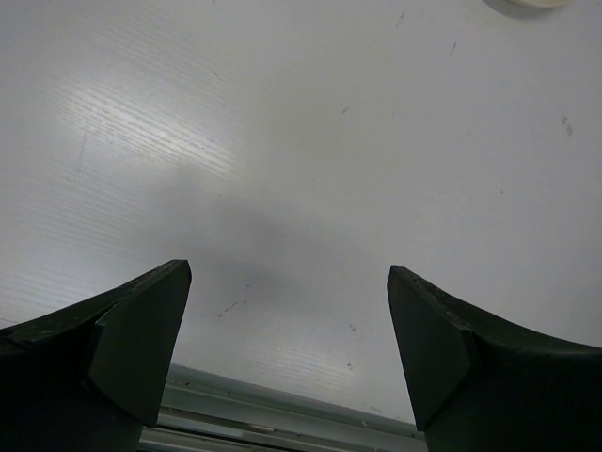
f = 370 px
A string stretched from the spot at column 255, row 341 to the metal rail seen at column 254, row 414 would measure 80 millimetres.
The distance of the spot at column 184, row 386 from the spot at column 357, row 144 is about 276 millimetres.
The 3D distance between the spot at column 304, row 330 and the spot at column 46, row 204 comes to 243 millimetres.
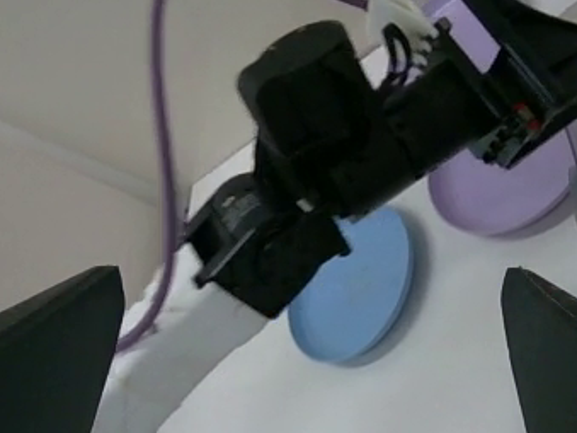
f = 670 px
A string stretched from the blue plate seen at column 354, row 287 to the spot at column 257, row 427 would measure 214 millimetres.
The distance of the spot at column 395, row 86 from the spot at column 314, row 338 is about 455 millimetres.
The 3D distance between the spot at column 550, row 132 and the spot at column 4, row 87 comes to 922 millimetres.
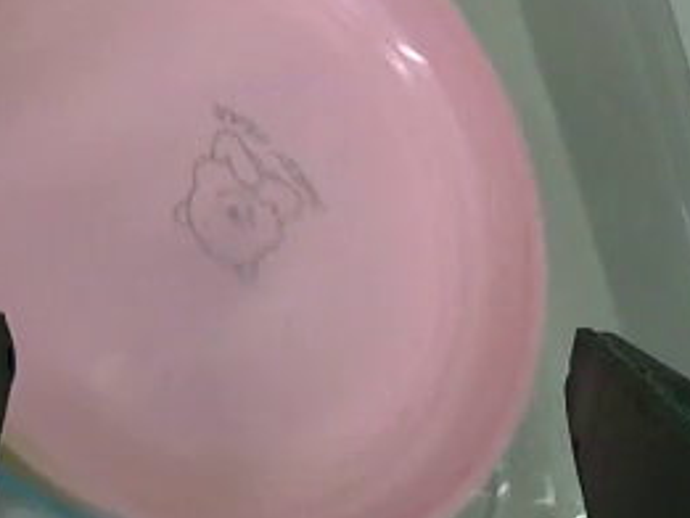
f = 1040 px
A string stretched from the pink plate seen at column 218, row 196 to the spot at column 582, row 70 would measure 232 millimetres.
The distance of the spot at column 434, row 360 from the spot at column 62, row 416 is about 110 millimetres.
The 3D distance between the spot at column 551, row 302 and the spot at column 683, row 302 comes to 101 millimetres.
